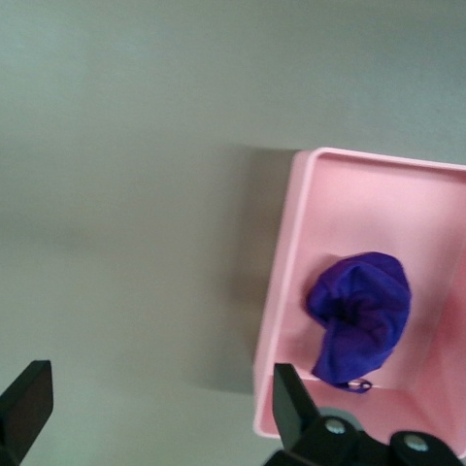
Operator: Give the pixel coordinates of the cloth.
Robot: x=358, y=316
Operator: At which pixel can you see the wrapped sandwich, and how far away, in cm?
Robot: I don't see any wrapped sandwich in this image.
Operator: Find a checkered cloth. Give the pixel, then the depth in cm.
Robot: This image doesn't seem to have a checkered cloth in it.
